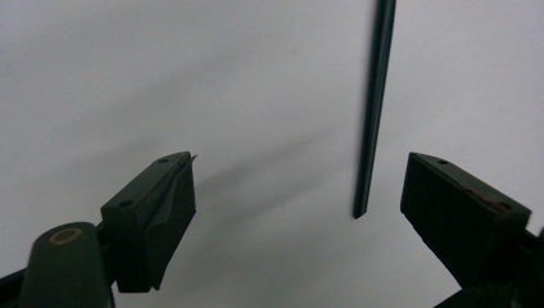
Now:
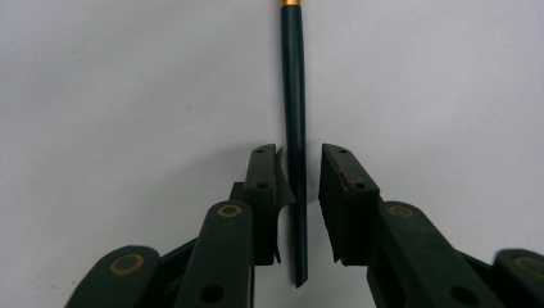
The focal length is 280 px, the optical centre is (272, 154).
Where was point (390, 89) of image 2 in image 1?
[448, 65]
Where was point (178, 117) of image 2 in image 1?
[287, 57]
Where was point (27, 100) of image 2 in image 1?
[167, 20]
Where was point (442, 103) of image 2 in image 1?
[483, 83]
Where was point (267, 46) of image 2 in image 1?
[363, 14]
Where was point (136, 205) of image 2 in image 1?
[238, 125]
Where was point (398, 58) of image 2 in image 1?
[456, 42]
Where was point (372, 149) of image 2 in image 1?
[429, 110]
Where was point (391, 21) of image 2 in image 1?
[456, 13]
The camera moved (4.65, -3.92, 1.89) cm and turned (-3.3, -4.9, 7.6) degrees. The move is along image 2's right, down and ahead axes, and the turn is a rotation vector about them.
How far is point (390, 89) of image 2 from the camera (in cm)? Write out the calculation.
Match in image 1: (448, 65)
Lens distortion: small
With the camera's turn undone = (448, 65) rotated by (3.3, 4.9, -7.6) degrees = (472, 15)
Disparity in x = 472 - 390 = 82 px
Pixels from centre = 472 - 272 = 200 px
Depth = (focal length * move right - pixels from centre * move ahead) / disparity = (280 * 4.65 - 200 * 1.89) / 82 = (1302 - 378) / 82 = 924 / 82 = 11.3 cm
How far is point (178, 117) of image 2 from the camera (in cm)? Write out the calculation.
Match in image 1: (287, 57)
Lens distortion: small
With the camera's turn undone = (287, 57) rotated by (3.3, 4.9, -7.6) degrees = (297, 35)
Disparity in x = 297 - 178 = 119 px
Pixels from centre = 297 - 272 = 25 px
Depth = (focal length * move right - pixels from centre * move ahead) / disparity = (280 * 4.65 - 25 * 1.89) / 119 = (1302 - 47.25) / 119 = 1254.75 / 119 = 10.5 cm
